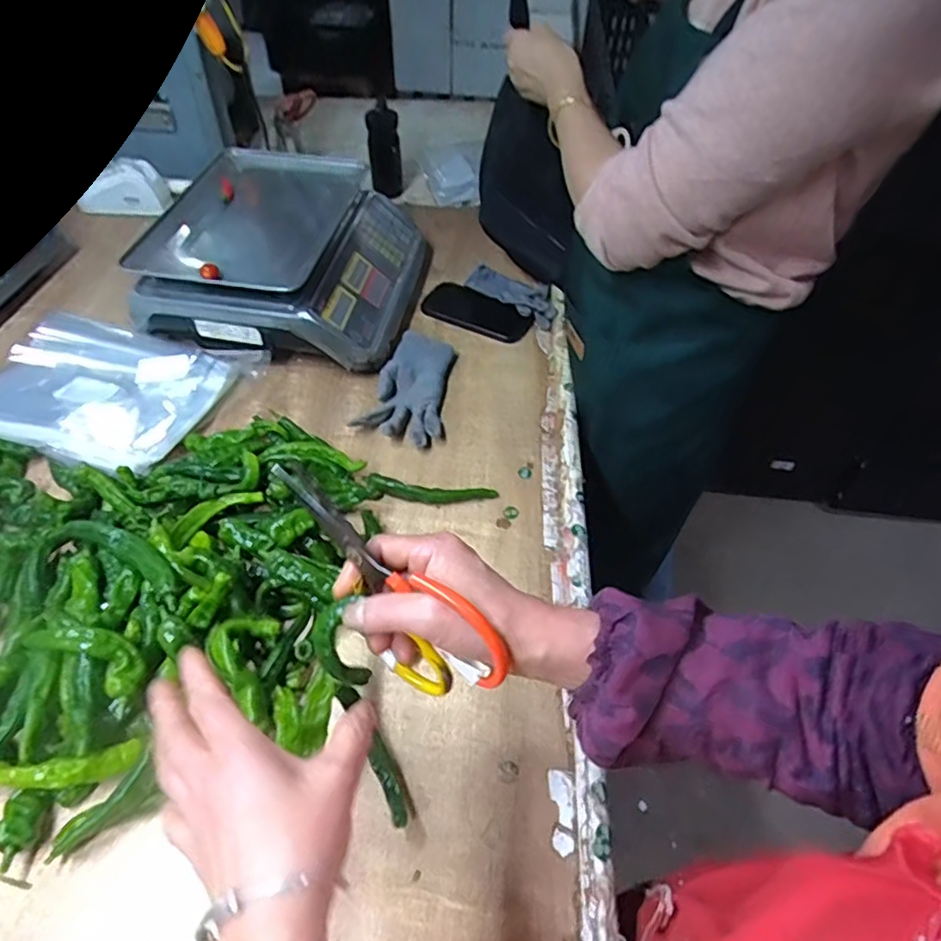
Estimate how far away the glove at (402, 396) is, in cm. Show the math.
Edge pixels: (427, 336), (394, 439)
Real size across the view ~ 14.0 cm
Size in the image = sqrt((427 - 394)**2 + (439 - 336)**2) = 108 px
Focal length ~ 610 px
Distance from the camera = focal length * real size / size in the image = 610 * 14.0 / 108 = 79.1 cm
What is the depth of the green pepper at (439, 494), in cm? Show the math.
Edge pixels: (363, 480), (497, 498)
Real size across the view ~ 15.1 cm
Size in the image = sqrt((497 - 363)**2 + (498 - 480)**2) = 135 px
Distance from the camera = focal length * real size / size in the image = 610 * 15.1 / 135 = 68.2 cm
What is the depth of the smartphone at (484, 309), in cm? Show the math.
Edge pixels: (428, 294), (529, 330)
Real size across the view ~ 16.1 cm
Size in the image = sqrt((529 - 428)**2 + (330 - 294)**2) = 107 px
Distance from the camera = focal length * real size / size in the image = 610 * 16.1 / 107 = 91.8 cm
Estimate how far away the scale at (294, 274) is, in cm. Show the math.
Edge pixels: (120, 259), (431, 259)
Real size across the view ~ 45.2 cm
Size in the image = 431 - 120 = 311 px
Distance from the camera = focal length * real size / size in the image = 610 * 45.2 / 311 = 88.7 cm
